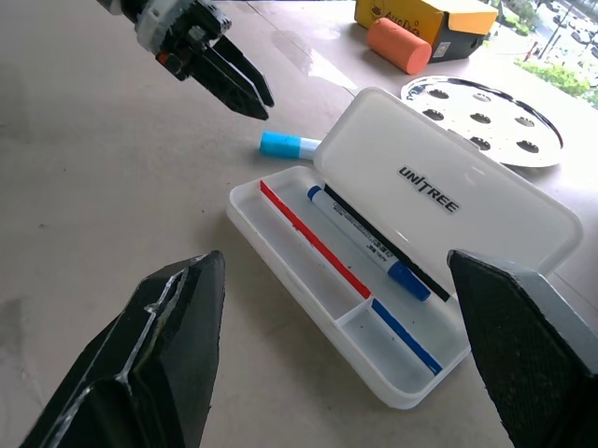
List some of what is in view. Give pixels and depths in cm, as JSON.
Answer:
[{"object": "blue cap", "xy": [408, 280], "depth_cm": 25.2}]

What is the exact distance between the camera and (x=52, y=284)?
0.226 meters

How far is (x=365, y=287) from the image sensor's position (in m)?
0.241

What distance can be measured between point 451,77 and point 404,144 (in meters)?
0.295

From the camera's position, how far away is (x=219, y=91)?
11.20 inches

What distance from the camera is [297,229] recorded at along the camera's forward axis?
28.0cm

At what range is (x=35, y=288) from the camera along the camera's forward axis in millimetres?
222

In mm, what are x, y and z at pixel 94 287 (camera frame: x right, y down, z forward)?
(-126, 39, 229)

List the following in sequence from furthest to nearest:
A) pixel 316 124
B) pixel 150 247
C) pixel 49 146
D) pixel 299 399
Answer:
pixel 316 124, pixel 49 146, pixel 150 247, pixel 299 399

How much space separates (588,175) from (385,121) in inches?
10.63

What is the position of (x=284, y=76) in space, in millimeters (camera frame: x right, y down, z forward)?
(-13, -188, 457)

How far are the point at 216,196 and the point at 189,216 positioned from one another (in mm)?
30

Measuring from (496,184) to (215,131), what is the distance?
0.250 meters

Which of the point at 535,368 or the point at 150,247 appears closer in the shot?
the point at 535,368

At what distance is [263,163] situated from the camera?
0.332 metres

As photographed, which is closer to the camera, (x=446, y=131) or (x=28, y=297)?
(x=28, y=297)

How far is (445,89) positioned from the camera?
48.2cm

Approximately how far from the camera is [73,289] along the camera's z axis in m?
0.225
